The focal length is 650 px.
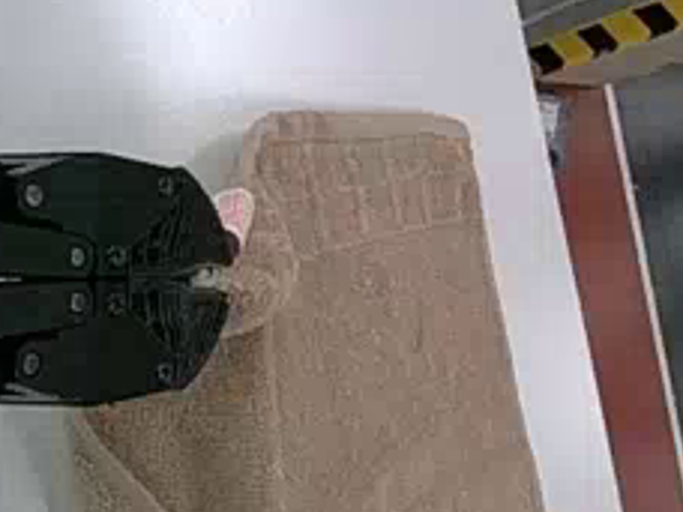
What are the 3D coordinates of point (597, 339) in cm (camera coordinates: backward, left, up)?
(-237.9, -98.8, -32.4)

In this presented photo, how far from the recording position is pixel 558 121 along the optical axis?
2.062 m

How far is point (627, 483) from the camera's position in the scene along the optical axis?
7.879ft

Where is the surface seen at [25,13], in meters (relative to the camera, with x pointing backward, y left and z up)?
(-0.273, 0.119, 0.093)

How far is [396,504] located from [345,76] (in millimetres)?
242

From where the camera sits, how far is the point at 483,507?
393mm

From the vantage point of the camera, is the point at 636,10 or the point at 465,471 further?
the point at 636,10

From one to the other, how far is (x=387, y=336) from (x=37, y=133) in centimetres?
19.0

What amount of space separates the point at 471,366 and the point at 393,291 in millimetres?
82

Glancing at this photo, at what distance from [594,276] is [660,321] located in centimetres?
76.9

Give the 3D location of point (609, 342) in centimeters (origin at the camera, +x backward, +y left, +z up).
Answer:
(-246.7, -107.6, -34.9)

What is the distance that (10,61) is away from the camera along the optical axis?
0.267m

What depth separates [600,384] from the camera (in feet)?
7.713

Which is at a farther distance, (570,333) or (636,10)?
(636,10)

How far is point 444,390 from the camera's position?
0.385 metres

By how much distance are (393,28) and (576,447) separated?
0.349 metres

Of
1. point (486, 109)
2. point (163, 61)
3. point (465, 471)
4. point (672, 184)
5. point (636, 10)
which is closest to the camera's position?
point (163, 61)

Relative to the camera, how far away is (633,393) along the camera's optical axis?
8.407 ft

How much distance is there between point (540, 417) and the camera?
0.471 meters

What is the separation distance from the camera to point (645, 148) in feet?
10.290

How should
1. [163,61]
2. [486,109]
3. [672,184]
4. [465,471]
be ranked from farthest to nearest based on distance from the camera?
[672,184]
[486,109]
[465,471]
[163,61]

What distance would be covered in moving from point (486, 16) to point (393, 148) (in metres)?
0.185

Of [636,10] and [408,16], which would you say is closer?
[408,16]
